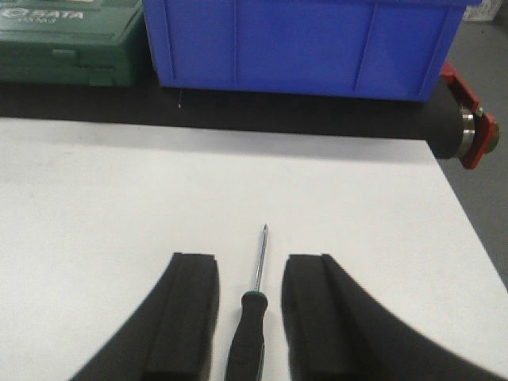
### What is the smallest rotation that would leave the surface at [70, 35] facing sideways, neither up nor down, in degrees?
88

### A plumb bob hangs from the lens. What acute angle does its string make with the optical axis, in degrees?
48

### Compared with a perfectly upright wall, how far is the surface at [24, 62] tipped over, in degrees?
2

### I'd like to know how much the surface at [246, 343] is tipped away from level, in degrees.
11

